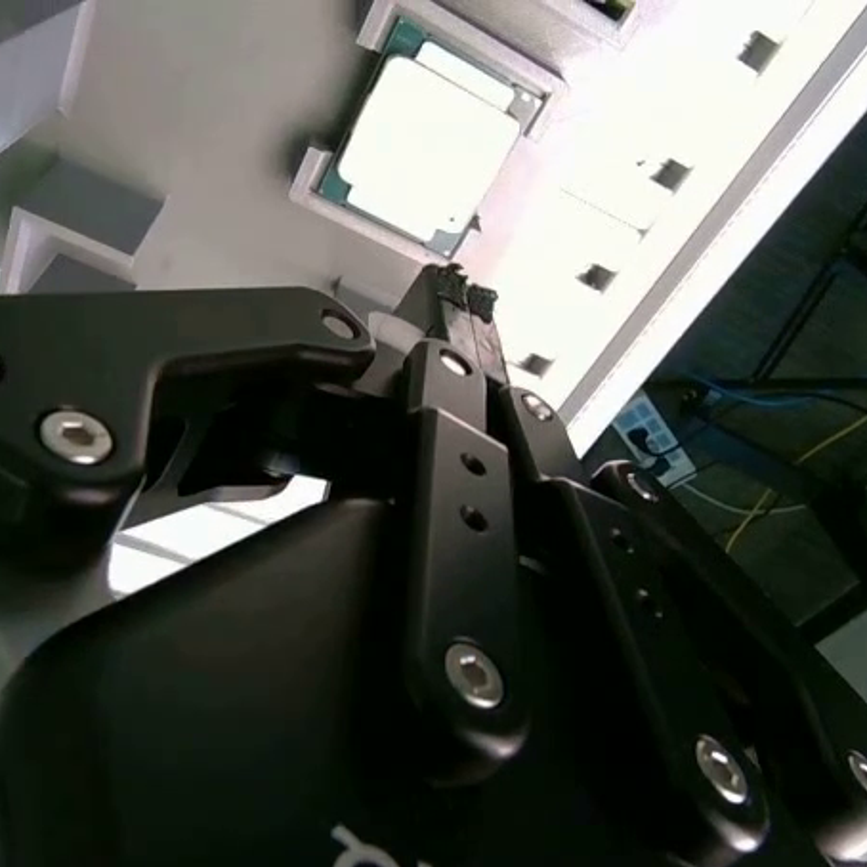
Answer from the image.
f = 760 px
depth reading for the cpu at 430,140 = 21 centimeters
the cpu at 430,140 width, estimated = 4 centimeters
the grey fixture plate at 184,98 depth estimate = 22 centimeters
